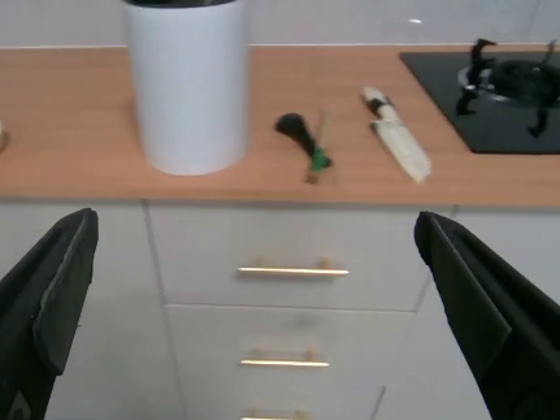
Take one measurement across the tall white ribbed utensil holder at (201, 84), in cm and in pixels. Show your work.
Physical size ~ 13.0 cm
Opposite edges: (135, 89), (249, 82)
Apparent size = sqrt((249 - 135)**2 + (89 - 82)**2) = 114 px
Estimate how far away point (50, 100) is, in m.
0.715
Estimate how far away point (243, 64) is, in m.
0.479
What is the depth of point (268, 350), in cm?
72.5
